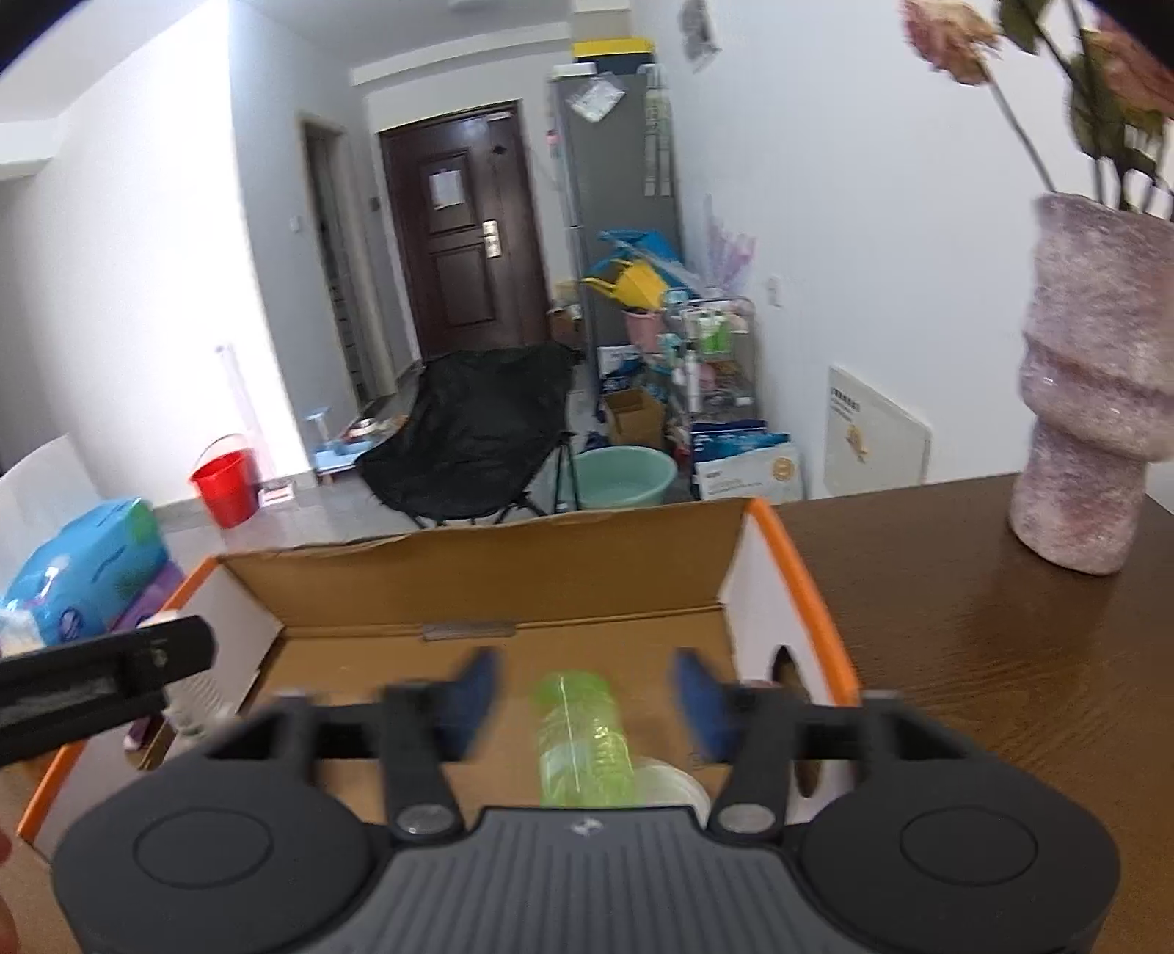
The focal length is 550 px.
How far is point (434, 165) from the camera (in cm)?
348.7
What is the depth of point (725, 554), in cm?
27.5
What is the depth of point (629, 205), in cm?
233.4
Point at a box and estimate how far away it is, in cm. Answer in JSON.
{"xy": [633, 412], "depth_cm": 197.6}
